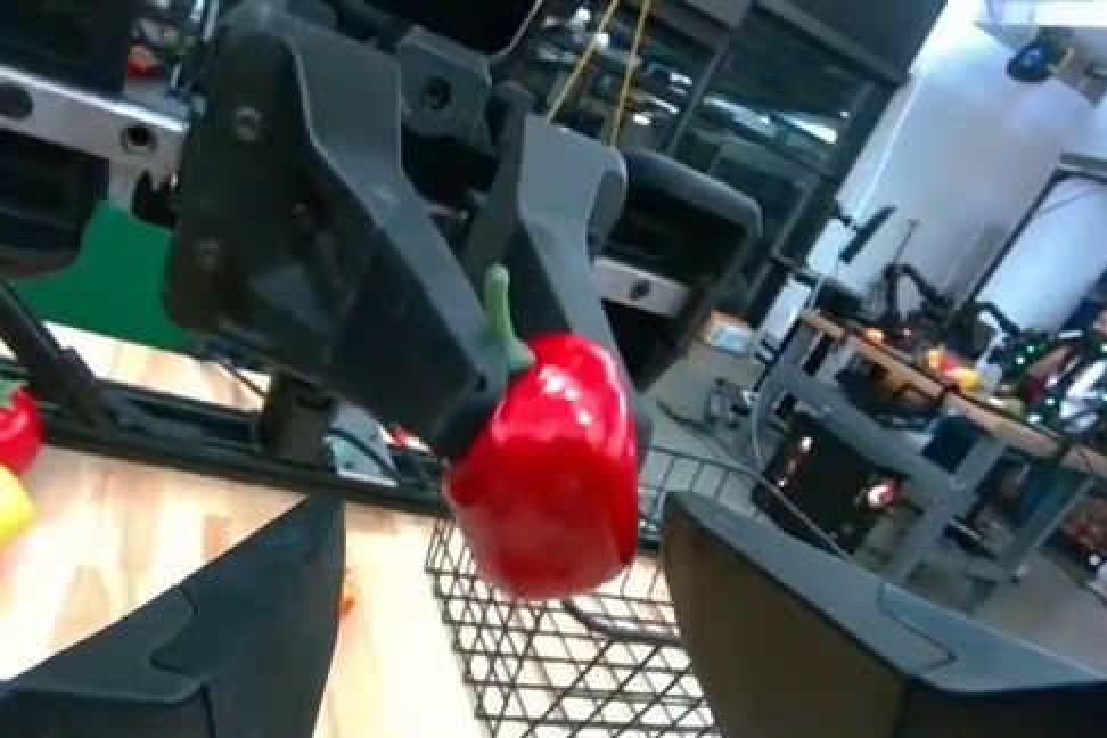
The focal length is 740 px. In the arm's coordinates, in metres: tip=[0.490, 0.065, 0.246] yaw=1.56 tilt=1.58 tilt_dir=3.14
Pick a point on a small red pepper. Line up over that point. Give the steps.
Small red pepper: pixel (543, 479)
Spot straight below the gripper: (524, 533)
Error right in the picture ≈ -0.006 m (measured parallel to the ground, though from here the point appears right of the landing spot)
Error up in the picture ≈ -0.016 m (measured parallel to the ground, though from here the point appears above the landing spot)
Picture right, in the arm's axes = (cos(yaw), sin(yaw)) = (cos(1.56), sin(1.56)) = (0.011, 1.000)
Picture up, in the arm's axes = (-sin(yaw), cos(yaw)) = (-1.000, 0.011)
Move = error right · picture right + error up · picture up = -0.006 · (0.011, 1.000) + (-0.016) · (-1.000, 0.011) = (0.016, -0.006) m
Goal = tip + move = (0.490, 0.065) + (0.016, -0.006) = (0.506, 0.059) m
Distance to move = √(0.016² + (-0.006)²) = 0.017 m
Lined up already (within 0.02 m)? 0.017 < 0.02, so yes
